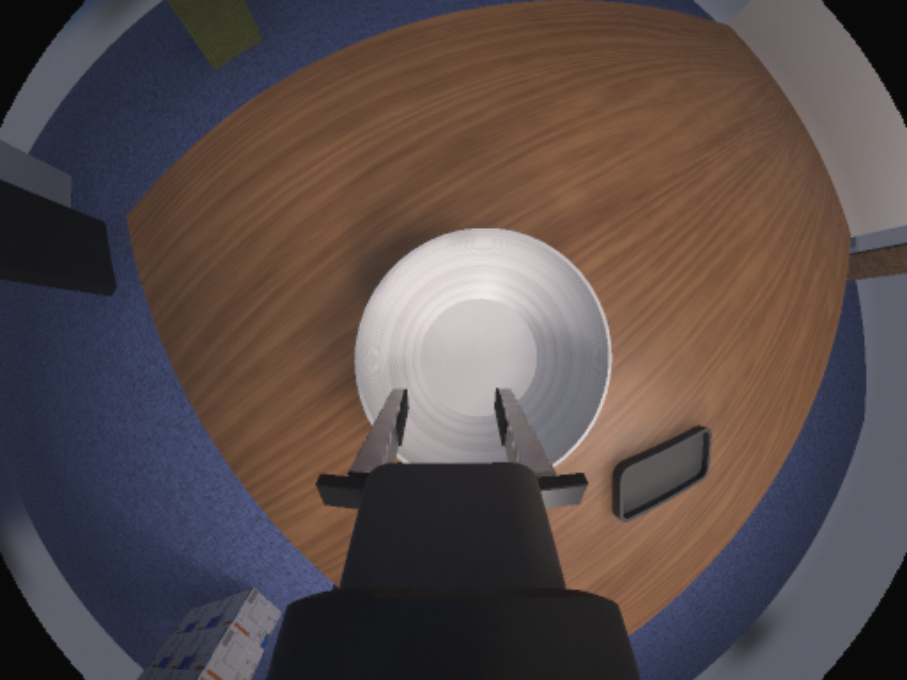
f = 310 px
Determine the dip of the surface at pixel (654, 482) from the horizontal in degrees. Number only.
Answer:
0
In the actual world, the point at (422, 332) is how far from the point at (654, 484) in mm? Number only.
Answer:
258
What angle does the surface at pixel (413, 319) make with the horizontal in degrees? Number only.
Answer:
42
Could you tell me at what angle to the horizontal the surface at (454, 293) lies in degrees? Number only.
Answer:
39
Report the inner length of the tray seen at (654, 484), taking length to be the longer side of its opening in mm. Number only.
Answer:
117
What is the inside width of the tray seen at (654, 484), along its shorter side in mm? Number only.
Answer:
53
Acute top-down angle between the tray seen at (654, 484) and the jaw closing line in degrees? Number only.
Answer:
10
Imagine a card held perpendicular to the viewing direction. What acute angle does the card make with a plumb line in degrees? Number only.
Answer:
84
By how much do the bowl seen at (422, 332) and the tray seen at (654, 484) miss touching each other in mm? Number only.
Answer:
84
